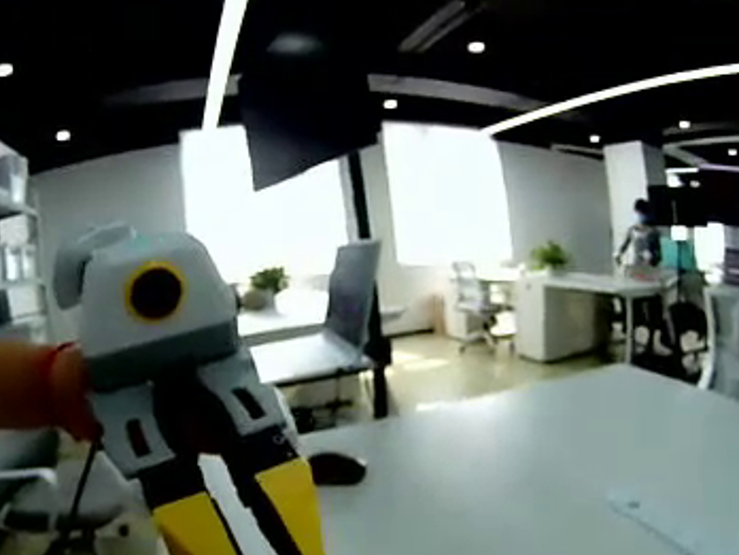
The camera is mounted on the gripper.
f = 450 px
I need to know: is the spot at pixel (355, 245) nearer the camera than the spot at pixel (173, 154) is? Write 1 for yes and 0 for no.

1

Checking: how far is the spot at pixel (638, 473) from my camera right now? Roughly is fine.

about 55 cm

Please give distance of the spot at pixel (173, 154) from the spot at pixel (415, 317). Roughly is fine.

about 301 cm

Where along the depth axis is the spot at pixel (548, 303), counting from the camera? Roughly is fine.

about 376 cm

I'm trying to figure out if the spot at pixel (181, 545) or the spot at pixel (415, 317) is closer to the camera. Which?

the spot at pixel (181, 545)

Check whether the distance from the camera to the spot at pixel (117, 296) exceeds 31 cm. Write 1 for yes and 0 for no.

0

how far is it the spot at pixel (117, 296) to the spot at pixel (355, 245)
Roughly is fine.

about 88 cm

